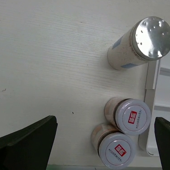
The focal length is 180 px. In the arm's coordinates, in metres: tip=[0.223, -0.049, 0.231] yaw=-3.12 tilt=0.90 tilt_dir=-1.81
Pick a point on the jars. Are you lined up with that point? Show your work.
Jars: pixel (116, 149)
Going straight down, the gripper lands at: (76, 105)
Error right in the image ≈ 0.056 m
Error up in the image ≈ -0.067 m
Image right, in the arm's axes = (cos(yaw), sin(yaw)) = (cos(-3.12), sin(-3.12)) = (-1.000, -0.022)
Image up, in the arm's axes = (-sin(yaw), cos(yaw)) = (0.022, -1.000)
Move = error right × image right + error up × image up = 0.056 × (-1.000, -0.022) + (-0.067) × (0.022, -1.000) = (-0.057, 0.066) m
Goal = tip + move = (0.223, -0.049) + (-0.057, 0.066) = (0.166, 0.017) m
Length of the move = √((-0.057)² + 0.066²) = 0.087 m
Lined up (within 0.02 m)? 0.087 ≥ 0.02, so no
